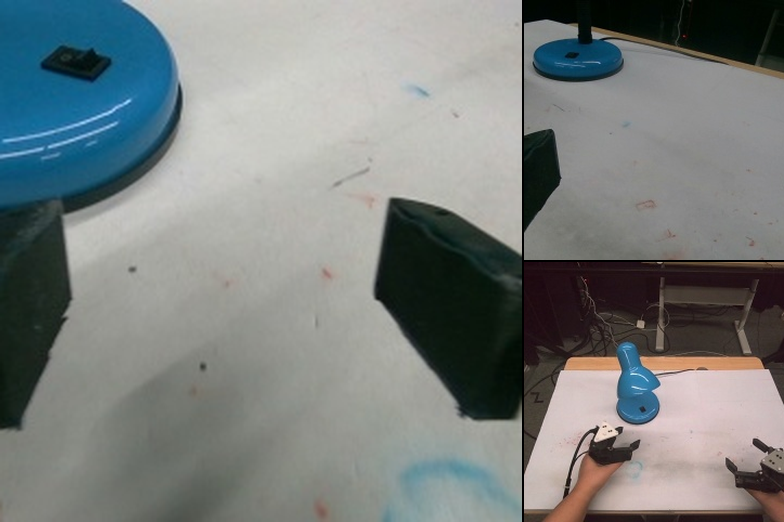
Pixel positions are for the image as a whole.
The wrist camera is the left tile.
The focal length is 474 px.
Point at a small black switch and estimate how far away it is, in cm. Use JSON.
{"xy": [75, 64], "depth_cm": 17.1}
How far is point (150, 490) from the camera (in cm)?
11.0
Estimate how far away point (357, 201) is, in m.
0.180
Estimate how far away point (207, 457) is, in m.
0.116
